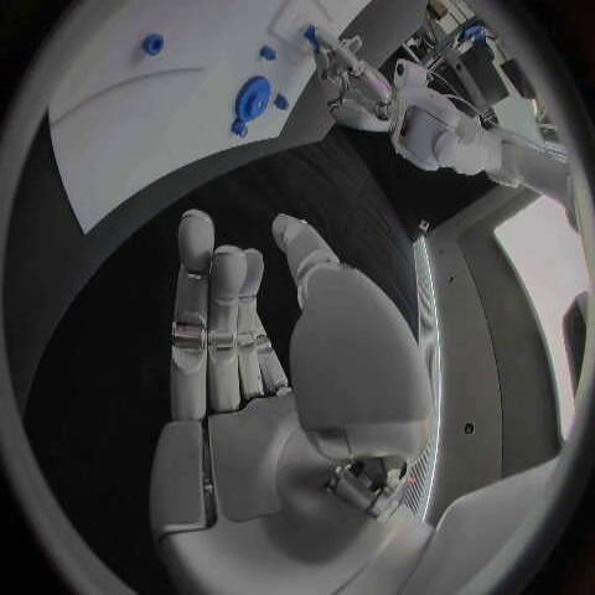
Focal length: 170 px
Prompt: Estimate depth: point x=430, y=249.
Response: 202.4 centimeters

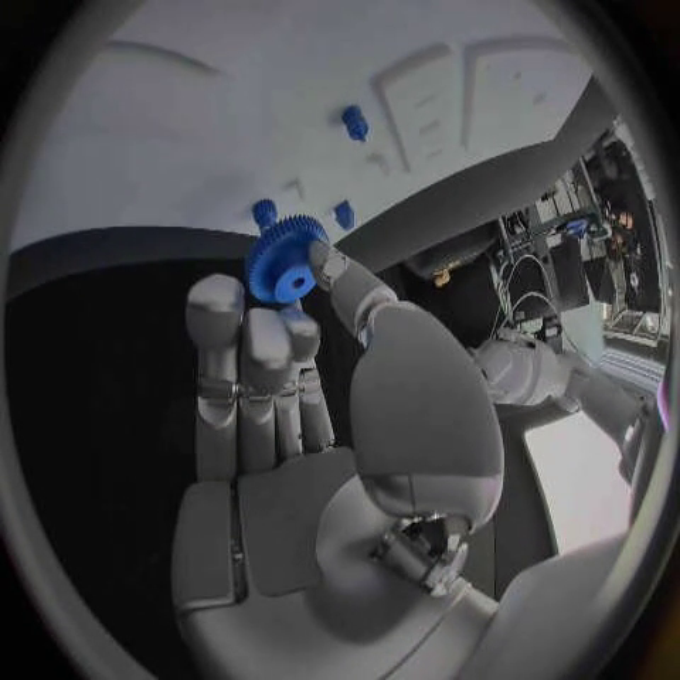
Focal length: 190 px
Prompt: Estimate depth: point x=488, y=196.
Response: 26.1 centimeters

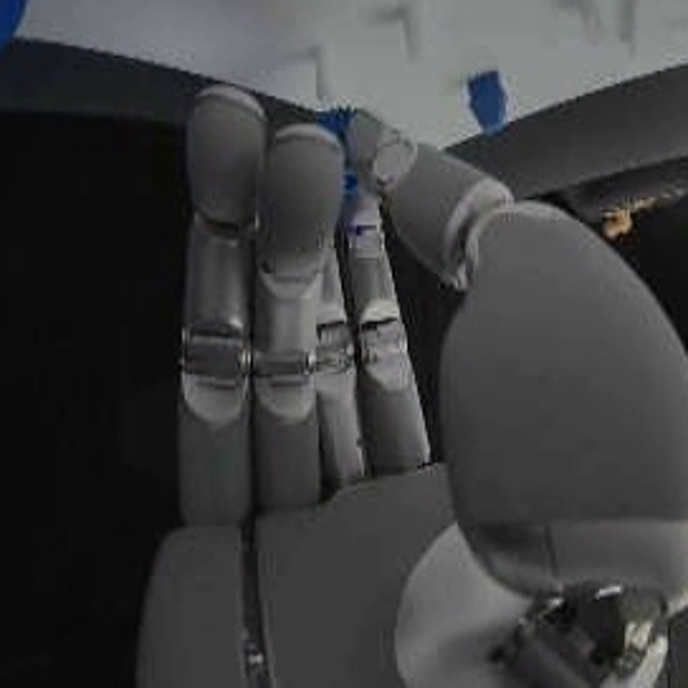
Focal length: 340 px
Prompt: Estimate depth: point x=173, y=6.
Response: 8.5 centimeters

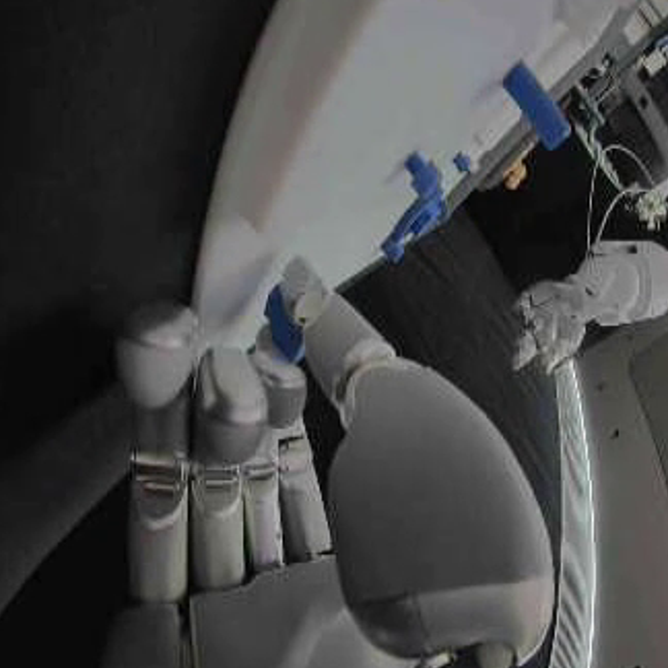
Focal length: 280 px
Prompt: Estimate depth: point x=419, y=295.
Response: 133.7 centimeters

